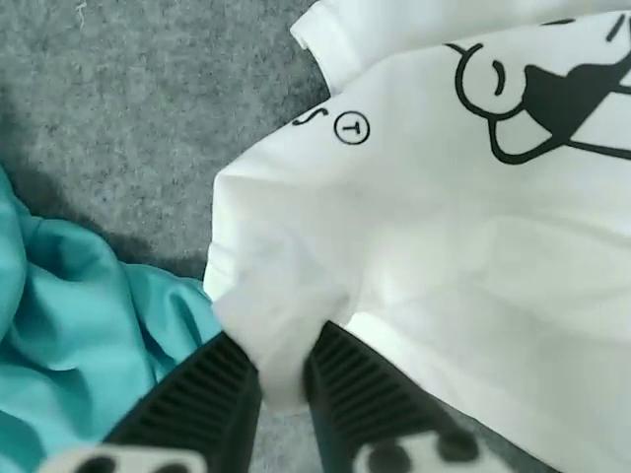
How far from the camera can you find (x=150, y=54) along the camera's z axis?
0.630 ft

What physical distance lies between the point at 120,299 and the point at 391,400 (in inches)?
5.03

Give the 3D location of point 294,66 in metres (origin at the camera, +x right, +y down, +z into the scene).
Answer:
(-0.008, -0.073, 0.190)

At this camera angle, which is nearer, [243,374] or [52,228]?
[243,374]

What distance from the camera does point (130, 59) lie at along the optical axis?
19.3cm

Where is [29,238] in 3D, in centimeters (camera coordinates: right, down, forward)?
(-11.9, 0.1, 18.7)

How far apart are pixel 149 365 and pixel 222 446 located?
112 mm

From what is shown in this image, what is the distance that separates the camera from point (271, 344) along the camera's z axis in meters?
0.111

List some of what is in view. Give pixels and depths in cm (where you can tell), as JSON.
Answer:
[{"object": "teal shirt", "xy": [69, 306], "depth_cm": 17.8}, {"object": "white shirt", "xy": [444, 227]}]

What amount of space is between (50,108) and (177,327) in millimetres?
113

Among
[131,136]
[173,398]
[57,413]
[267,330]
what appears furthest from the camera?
[131,136]

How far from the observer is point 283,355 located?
112 millimetres

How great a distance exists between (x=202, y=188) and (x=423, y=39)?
0.364 feet

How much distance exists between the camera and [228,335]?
0.111 m

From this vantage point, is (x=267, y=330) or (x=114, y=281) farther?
(x=114, y=281)

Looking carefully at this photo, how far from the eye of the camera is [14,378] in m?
0.172

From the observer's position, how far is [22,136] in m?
0.200

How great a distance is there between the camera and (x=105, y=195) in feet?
0.660
